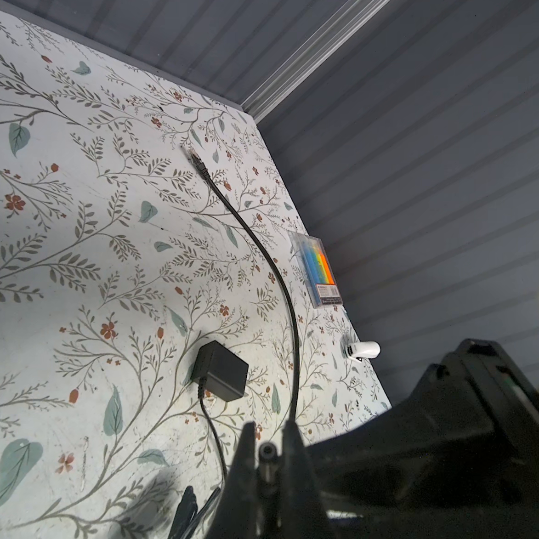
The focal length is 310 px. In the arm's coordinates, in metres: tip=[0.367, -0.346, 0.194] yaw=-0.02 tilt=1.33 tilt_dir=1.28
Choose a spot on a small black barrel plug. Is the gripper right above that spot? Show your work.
Small black barrel plug: at (266, 452)
Where the gripper would land: (42, 506)
Offset right in the image ≈ -0.003 m
Offset up in the image ≈ -0.003 m
Image right, in the arm's axes = (cos(yaw), sin(yaw)) = (cos(-0.02), sin(-0.02)) = (1.000, -0.020)
Image up, in the arm's axes = (-sin(yaw), cos(yaw)) = (0.020, 1.000)
Move = offset right * image right + offset up * image up = -0.003 * (1.000, -0.020) + (-0.003) * (0.020, 1.000) = (-0.003, -0.003) m
Goal = tip + move = (0.367, -0.346) + (-0.003, -0.003) = (0.364, -0.349) m
Distance to move = sqrt((-0.003)^2 + (-0.003)^2) = 0.004 m
Lined up (within 0.02 m)? 0.004 < 0.02, so yes
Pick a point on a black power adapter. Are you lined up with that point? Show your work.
Black power adapter: at (220, 377)
Where the gripper would land: (42, 506)
Offset right in the image ≈ 0.101 m
Offset up in the image ≈ 0.097 m
Image right, in the arm's axes = (cos(yaw), sin(yaw)) = (cos(-0.02), sin(-0.02)) = (1.000, -0.020)
Image up, in the arm's axes = (-sin(yaw), cos(yaw)) = (0.020, 1.000)
Move = offset right * image right + offset up * image up = 0.101 * (1.000, -0.020) + 0.097 * (0.020, 1.000) = (0.103, 0.095) m
Goal = tip + move = (0.367, -0.346) + (0.103, 0.095) = (0.470, -0.251) m
Distance to move = sqrt(0.103^2 + 0.095^2) = 0.140 m
Lined up (within 0.02 m)? 0.140 >= 0.02, so no
